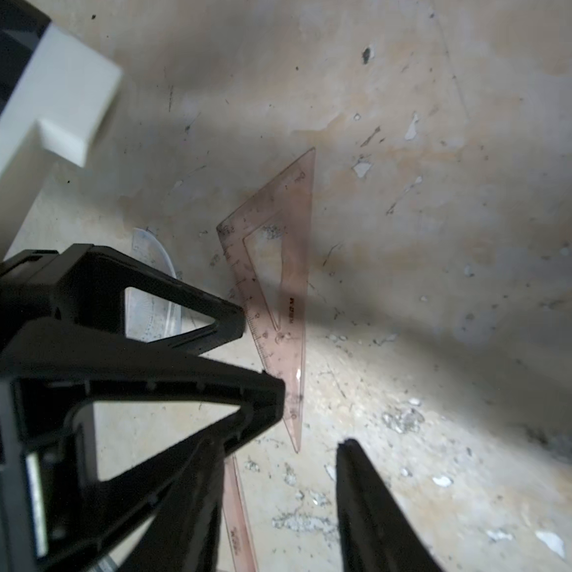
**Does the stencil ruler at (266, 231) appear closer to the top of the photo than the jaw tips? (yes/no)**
Yes.

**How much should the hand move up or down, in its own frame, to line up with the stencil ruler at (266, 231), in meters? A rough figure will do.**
0.03 meters up.

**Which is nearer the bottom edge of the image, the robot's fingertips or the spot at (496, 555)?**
The spot at (496, 555).

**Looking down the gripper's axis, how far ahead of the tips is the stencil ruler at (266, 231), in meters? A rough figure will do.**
0.10 meters forward.

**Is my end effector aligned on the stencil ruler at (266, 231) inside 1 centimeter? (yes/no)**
No.

